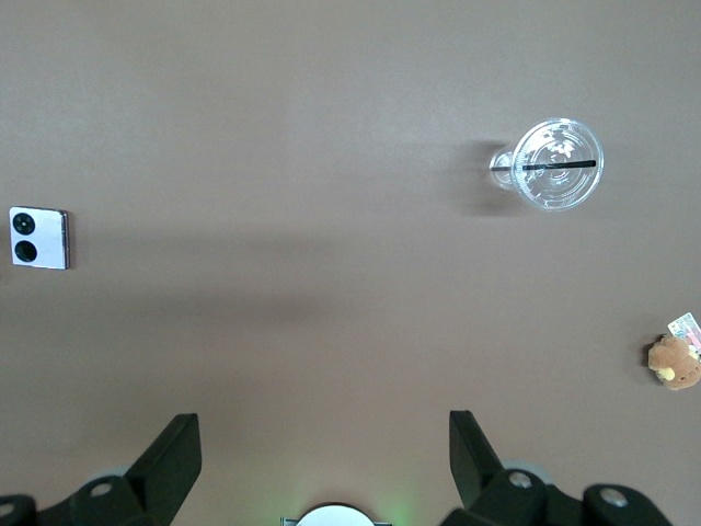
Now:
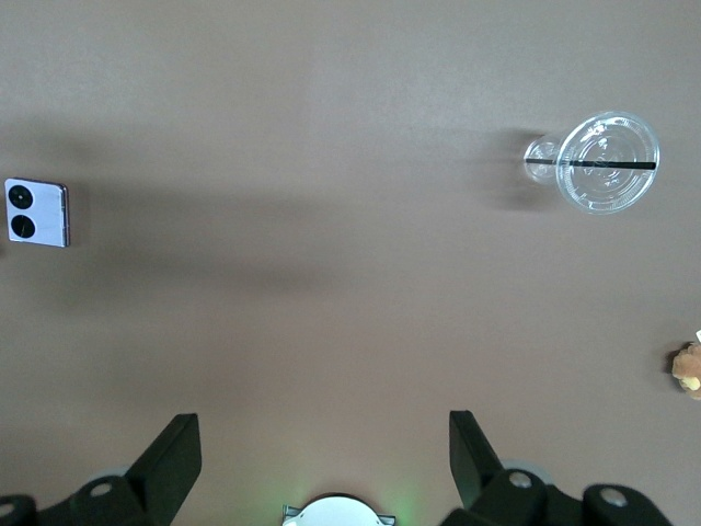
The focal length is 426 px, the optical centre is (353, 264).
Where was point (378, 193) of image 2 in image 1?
[356, 206]
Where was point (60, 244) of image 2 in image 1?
[61, 267]
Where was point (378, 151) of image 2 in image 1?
[354, 167]
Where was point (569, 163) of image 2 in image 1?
[522, 167]
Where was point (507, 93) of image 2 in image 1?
[469, 109]
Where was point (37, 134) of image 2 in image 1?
[40, 165]
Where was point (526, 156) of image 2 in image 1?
[491, 165]
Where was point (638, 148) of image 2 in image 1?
[583, 149]
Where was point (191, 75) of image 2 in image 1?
[179, 105]
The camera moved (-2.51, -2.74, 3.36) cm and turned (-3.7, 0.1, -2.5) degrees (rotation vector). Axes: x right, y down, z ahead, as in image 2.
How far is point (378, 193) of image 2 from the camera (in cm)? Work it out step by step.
Match in image 1: (356, 206)
Lens distortion: small
Corrected for the turn = (356, 206) rotated by (3.7, -0.1, 2.5) degrees = (358, 178)
Shift in x = 358 − 378 = -20 px
Pixels from centre = 358 − 353 = 5 px
Depth = (focal length × move right − pixels from centre × move ahead) ÷ shift = (426 × (-2.51) − 5 × 3.36) ÷ (-20) = (-1069.26 − 16.8) ÷ (-20) = -1086.06 ÷ (-20) = 54.3 cm
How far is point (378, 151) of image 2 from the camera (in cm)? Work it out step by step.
Match in image 1: (354, 167)
Lens distortion: small
Corrected for the turn = (354, 167) rotated by (3.7, -0.1, 2.5) degrees = (358, 138)
Shift in x = 358 − 378 = -20 px
Pixels from centre = 358 − 353 = 5 px
Depth = (focal length × move right − pixels from centre × move ahead) ÷ shift = (426 × (-2.51) − 5 × 3.36) ÷ (-20) = (-1069.26 − 16.8) ÷ (-20) = -1086.06 ÷ (-20) = 54.3 cm
